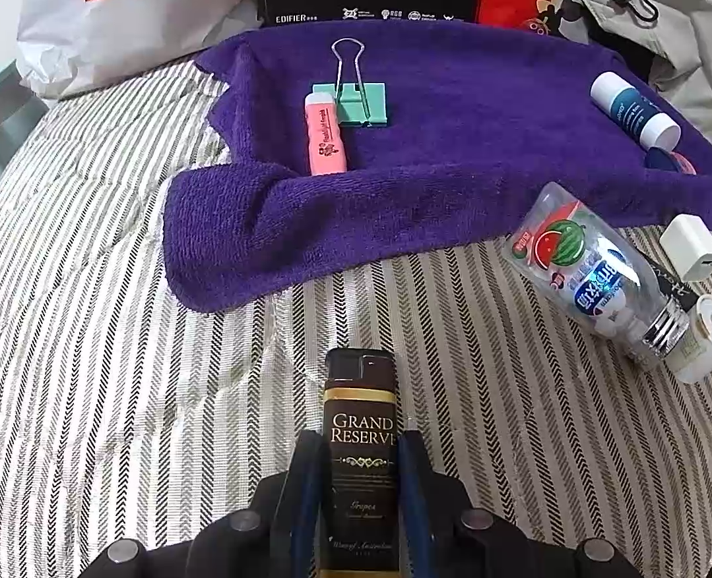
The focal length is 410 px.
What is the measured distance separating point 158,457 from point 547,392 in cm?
14.0

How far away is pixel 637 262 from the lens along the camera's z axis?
0.127 m

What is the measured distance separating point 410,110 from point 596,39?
11.59 inches

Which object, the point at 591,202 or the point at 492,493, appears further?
the point at 591,202

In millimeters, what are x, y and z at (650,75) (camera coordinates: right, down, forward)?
(298, -234, 292)

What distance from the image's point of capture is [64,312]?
6.00 inches

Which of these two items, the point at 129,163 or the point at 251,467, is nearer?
the point at 251,467

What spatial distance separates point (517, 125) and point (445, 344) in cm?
17.1

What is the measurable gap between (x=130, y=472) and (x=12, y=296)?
0.429 ft

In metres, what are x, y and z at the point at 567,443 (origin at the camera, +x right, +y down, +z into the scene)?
(0.075, 0.052, 0.121)

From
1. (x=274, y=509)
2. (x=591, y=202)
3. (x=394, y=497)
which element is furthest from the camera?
(x=591, y=202)

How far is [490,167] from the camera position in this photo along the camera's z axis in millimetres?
149

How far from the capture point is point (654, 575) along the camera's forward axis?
8.7cm

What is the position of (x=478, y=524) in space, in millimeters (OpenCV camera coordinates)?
(24, 45, 66)

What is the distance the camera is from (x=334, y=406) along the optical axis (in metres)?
0.117

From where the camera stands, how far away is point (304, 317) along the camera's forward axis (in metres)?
0.151

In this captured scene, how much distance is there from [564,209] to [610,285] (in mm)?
34

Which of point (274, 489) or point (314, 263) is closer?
point (274, 489)

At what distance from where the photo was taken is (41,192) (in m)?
0.210

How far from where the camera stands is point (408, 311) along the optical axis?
152mm

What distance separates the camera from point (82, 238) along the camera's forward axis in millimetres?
180

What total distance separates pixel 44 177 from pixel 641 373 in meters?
0.370

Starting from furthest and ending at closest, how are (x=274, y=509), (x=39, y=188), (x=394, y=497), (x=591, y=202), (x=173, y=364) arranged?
(x=39, y=188)
(x=591, y=202)
(x=173, y=364)
(x=394, y=497)
(x=274, y=509)
